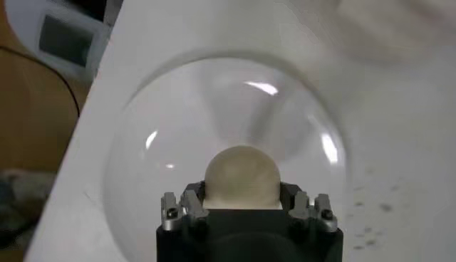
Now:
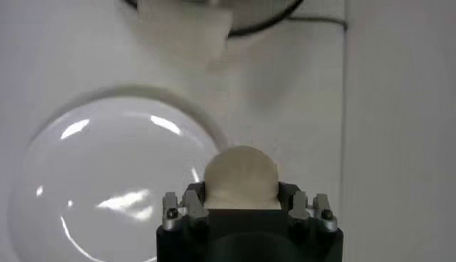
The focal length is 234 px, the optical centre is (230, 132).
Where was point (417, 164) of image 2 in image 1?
out of view
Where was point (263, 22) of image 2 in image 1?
out of view
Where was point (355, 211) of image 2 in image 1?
out of view
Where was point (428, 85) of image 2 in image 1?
out of view
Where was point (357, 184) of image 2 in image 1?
out of view
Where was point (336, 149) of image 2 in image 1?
out of view
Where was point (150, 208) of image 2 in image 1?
hidden
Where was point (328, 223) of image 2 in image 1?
on the gripper
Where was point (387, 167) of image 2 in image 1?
out of view
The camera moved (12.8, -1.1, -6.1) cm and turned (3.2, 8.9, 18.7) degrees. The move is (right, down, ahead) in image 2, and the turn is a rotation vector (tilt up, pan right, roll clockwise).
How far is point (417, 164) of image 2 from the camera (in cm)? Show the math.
Match in image 1: out of view, so can't triangulate
Estimated depth ≈ 30.9 cm
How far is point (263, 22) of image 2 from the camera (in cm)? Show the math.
Match in image 1: out of view, so can't triangulate
Estimated depth ≈ 26.9 cm
